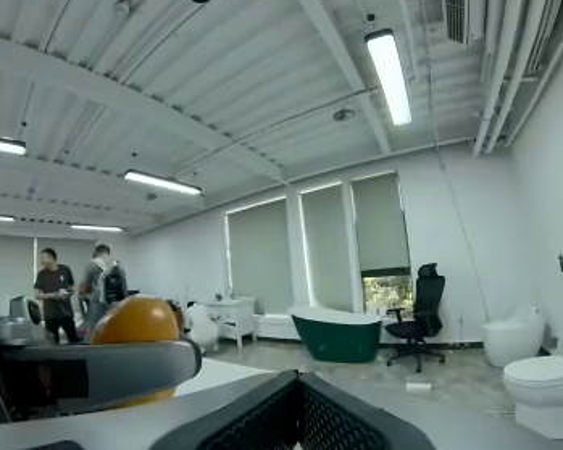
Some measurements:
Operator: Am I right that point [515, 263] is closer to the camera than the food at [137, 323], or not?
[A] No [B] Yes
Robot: A
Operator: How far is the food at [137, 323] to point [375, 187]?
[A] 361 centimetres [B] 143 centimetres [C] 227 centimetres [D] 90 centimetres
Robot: A
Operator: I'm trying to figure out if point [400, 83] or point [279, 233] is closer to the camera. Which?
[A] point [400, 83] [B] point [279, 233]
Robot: A
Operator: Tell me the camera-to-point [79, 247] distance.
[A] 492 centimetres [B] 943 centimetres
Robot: A
